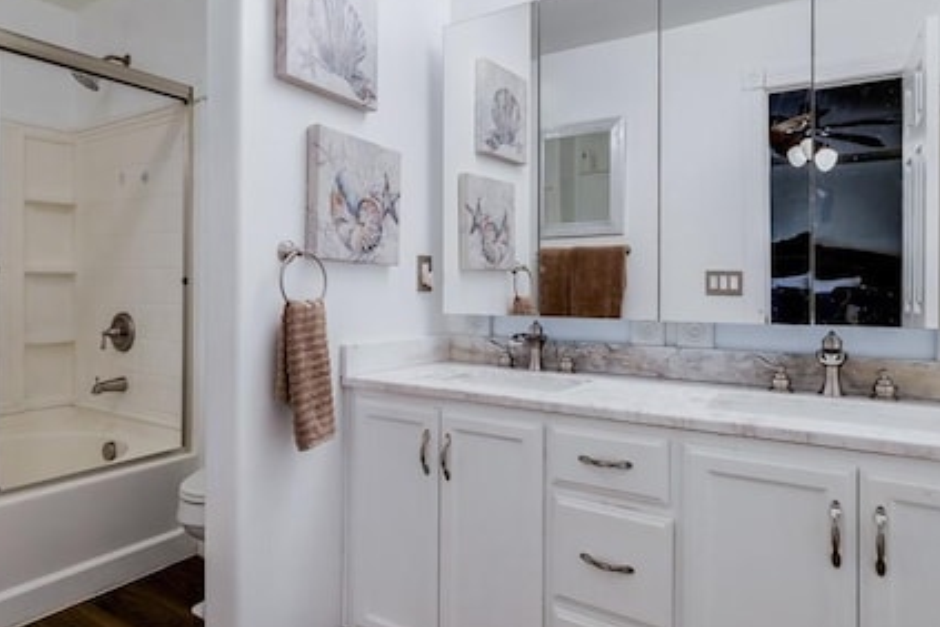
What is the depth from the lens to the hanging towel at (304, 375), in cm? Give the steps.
Edges: (299, 299), (311, 449)
True size across the line of sight ≈ 39.2 cm
Size in pixels = √((311 − 299)² + (449 − 299)²) = 150 px
Focal length ≈ 600 px
Depth = focal length × true size / size in pixels = 600 × 39.2 / 150 = 156.8 cm
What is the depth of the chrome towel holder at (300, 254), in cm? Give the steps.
Edges: (286, 241), (286, 303)
True size across the line of sight ≈ 17.0 cm
Size in pixels = 303 − 241 = 62 px
Depth = focal length × true size / size in pixels = 600 × 17.0 / 62 = 164.5 cm
